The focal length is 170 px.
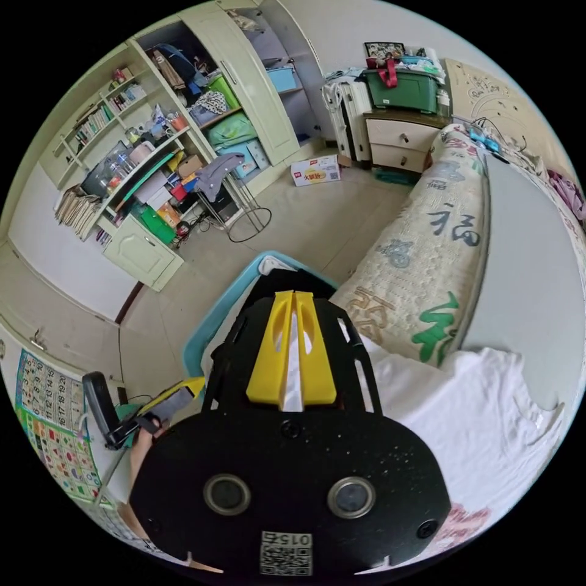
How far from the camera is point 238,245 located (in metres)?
1.285

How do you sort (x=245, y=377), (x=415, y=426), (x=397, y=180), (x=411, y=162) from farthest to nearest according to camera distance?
(x=397, y=180), (x=411, y=162), (x=415, y=426), (x=245, y=377)

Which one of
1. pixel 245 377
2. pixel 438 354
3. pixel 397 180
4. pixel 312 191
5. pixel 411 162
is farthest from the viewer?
pixel 312 191

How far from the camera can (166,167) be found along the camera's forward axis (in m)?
1.121

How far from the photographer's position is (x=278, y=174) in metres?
1.642

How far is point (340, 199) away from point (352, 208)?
0.157 meters

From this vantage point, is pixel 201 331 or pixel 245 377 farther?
pixel 201 331

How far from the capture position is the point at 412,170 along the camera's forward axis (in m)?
0.858

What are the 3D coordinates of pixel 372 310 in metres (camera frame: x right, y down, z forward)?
(0.114, 0.016, 0.235)

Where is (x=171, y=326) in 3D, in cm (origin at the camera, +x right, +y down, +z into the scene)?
(-97.6, 21.6, 115.9)

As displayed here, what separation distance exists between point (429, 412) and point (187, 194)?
221.6cm

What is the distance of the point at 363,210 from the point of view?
1.014 meters

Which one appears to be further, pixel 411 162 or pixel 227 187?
pixel 227 187

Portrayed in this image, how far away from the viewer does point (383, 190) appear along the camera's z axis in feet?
3.429

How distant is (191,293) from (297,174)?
136.4cm

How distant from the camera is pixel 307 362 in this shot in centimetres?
7.2

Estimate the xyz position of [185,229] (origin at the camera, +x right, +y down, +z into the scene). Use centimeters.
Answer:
(-131.6, -84.1, 176.4)

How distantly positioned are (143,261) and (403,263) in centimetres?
187.8

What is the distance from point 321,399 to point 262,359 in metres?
0.031

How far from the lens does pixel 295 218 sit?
119.7 cm

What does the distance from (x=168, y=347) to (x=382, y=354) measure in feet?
4.578

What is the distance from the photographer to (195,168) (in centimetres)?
113.0

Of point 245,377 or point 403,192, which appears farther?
point 403,192
